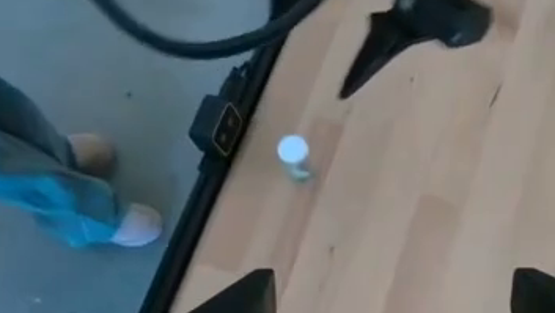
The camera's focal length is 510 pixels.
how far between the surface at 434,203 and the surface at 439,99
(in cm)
11.3
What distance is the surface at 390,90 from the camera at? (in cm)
53.4
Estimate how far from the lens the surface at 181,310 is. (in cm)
49.2
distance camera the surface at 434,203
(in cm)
48.4
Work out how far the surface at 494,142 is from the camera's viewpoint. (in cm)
49.5
